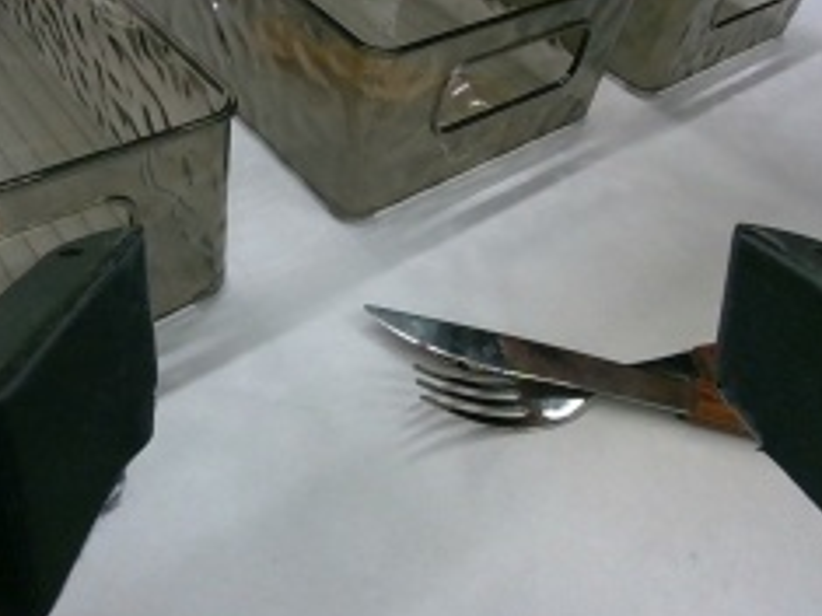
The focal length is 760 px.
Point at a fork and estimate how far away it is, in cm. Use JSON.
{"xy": [505, 400], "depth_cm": 23.8}
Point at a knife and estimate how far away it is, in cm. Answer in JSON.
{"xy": [669, 383], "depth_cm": 24.5}
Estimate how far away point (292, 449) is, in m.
0.219
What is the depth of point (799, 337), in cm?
8.2
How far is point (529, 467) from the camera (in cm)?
22.6
